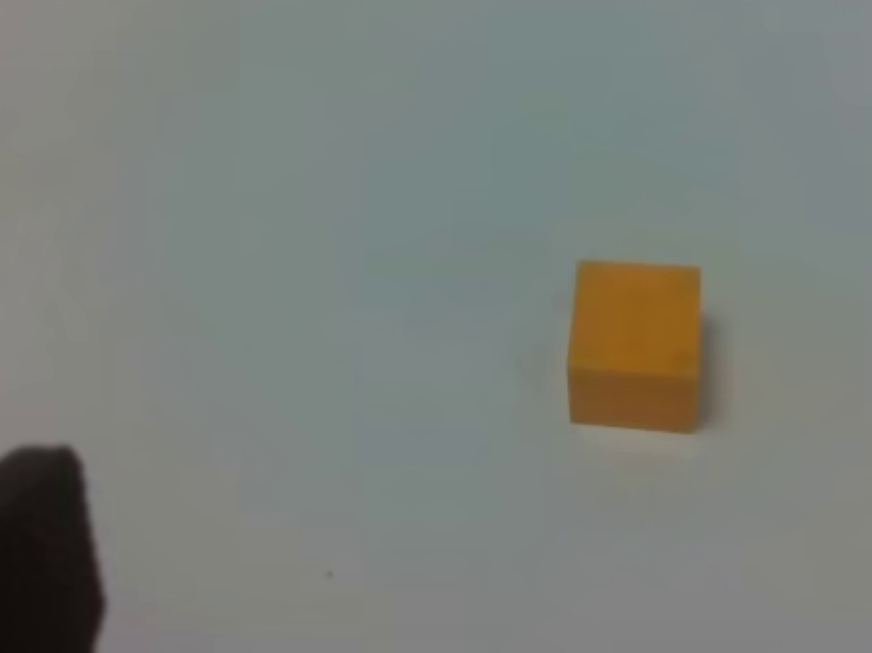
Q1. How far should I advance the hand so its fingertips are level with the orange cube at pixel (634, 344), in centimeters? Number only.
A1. 22.0

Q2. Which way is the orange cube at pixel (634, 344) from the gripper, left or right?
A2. right

